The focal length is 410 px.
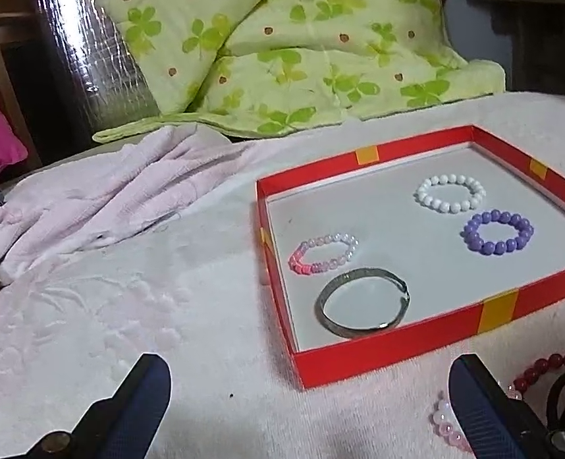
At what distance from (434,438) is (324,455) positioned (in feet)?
0.191

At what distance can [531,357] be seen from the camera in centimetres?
19.5

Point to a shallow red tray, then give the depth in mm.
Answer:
(428,338), 215 mm

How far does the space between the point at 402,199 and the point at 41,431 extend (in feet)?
1.217

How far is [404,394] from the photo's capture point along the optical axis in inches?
8.11

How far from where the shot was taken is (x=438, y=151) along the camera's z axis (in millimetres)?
441

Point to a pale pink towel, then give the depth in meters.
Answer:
(99, 183), 0.539 meters

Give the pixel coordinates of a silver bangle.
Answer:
(361, 303)

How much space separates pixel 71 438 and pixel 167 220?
1.566 ft

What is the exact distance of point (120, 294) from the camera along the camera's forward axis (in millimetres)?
363

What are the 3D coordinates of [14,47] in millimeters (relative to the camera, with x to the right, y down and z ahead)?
(-665, -454, 761)

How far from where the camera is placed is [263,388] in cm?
24.0

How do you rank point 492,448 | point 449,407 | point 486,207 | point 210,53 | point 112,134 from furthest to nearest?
point 210,53 > point 112,134 > point 486,207 > point 449,407 > point 492,448

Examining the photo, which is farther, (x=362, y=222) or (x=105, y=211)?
(x=105, y=211)

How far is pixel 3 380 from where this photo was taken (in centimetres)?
29.5

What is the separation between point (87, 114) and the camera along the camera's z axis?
95.3cm

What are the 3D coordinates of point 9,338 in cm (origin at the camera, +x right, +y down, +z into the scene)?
(-29.8, 11.2, 35.4)

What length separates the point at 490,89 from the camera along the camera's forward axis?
0.655 meters

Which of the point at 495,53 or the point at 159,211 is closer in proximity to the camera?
the point at 159,211

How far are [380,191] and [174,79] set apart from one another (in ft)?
2.037
